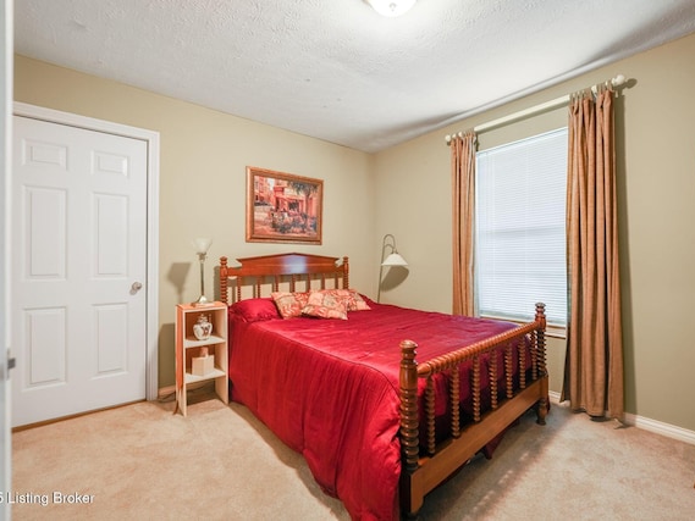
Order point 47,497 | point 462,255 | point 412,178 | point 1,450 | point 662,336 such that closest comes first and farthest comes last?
point 1,450 → point 47,497 → point 662,336 → point 462,255 → point 412,178

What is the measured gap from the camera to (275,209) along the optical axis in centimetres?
355

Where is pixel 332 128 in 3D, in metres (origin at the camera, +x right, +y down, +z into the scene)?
(-0.16, -1.49, 3.64)

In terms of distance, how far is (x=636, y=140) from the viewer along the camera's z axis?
7.63ft

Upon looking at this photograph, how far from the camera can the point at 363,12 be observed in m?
1.95

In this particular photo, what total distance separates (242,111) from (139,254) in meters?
1.66

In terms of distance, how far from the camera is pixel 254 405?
243 cm

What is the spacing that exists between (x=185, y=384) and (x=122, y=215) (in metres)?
1.48

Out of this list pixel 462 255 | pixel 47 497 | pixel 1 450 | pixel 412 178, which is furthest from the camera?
pixel 412 178

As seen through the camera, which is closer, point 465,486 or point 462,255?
point 465,486

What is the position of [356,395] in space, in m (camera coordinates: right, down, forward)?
(0.04, 0.67, 1.59)

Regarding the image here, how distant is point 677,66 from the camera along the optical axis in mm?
2167

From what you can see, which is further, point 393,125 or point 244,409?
point 393,125

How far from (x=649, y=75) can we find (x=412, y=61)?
5.48ft

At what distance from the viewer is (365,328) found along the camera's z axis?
2.54m

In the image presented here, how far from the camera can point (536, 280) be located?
2.92m

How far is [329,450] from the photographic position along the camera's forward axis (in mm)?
1642

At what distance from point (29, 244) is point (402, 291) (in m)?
3.50

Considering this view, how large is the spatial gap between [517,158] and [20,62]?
4.02 m

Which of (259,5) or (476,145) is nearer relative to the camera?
(259,5)

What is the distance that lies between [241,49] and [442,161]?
2.28 m

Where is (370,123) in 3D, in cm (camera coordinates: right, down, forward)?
(26, -149, 352)

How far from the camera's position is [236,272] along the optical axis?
3.18 metres
